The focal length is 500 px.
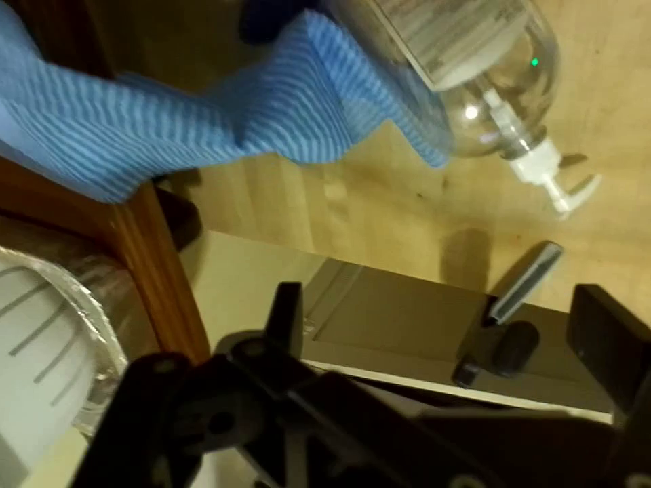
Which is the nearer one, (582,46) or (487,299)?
(582,46)

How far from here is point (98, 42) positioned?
0.336 m

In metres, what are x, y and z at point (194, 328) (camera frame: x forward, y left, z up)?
(0.477, 0.124, -0.080)

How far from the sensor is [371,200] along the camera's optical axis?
468 millimetres

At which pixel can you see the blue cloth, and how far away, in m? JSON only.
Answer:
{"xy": [173, 129], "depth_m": 0.278}

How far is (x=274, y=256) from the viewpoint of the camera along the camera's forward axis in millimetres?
946

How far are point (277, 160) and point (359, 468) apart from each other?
0.438m

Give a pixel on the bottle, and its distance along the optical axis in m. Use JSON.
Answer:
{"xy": [486, 68], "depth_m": 0.281}

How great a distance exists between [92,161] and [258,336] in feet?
0.805

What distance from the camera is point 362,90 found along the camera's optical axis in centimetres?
36.3

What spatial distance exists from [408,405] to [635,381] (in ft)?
2.361

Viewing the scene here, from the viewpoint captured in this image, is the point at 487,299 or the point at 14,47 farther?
the point at 487,299

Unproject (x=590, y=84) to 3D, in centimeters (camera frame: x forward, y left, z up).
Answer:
(32.4, -17.5, 10.6)

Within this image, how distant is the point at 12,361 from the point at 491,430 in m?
0.379

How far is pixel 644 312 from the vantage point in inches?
15.78

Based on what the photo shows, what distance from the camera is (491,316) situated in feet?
1.512

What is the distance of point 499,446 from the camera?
0.086 meters

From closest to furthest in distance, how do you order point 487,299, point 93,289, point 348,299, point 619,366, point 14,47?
1. point 619,366
2. point 14,47
3. point 93,289
4. point 487,299
5. point 348,299

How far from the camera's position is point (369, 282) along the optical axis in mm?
1044
